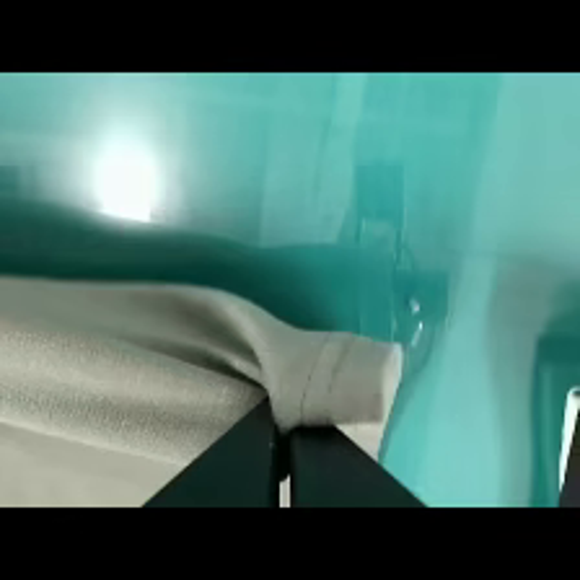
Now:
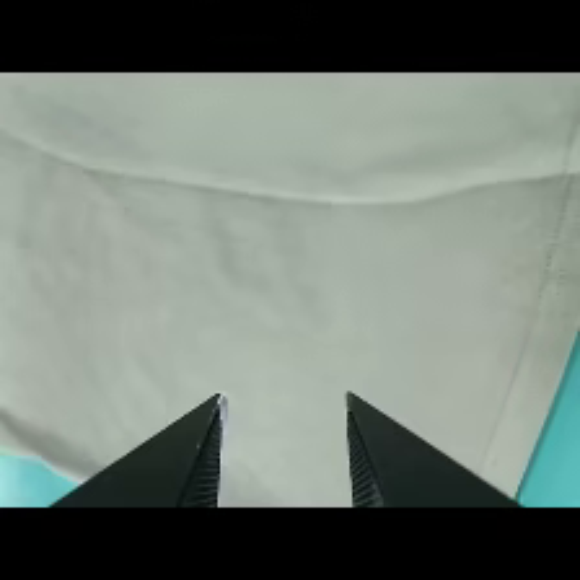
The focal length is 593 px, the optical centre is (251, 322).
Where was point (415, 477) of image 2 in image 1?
on the gripper
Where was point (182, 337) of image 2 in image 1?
out of view
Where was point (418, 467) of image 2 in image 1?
on the gripper
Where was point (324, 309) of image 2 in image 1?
out of view
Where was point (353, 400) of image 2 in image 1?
on the gripper
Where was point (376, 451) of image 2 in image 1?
on the gripper
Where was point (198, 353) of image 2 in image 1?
out of view
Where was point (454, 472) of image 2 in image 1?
on the gripper
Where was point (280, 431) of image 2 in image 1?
out of view
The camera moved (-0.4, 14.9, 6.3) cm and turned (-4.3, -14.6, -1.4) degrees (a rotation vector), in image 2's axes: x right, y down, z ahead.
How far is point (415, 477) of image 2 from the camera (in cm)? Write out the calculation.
In image 1: it moves with the camera, so can't triangulate
Depth by eye ≈ 11.3 cm
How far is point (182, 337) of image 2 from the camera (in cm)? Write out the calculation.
In image 1: out of view, so can't triangulate
Depth by eye ≈ 34.2 cm
